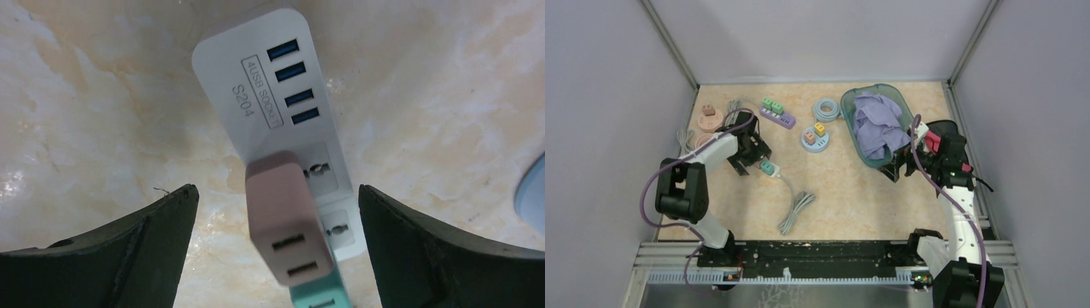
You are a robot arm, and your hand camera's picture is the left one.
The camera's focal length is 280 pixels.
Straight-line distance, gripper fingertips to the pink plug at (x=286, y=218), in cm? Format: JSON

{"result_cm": 4.9}

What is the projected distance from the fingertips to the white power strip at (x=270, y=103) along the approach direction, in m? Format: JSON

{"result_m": 0.014}

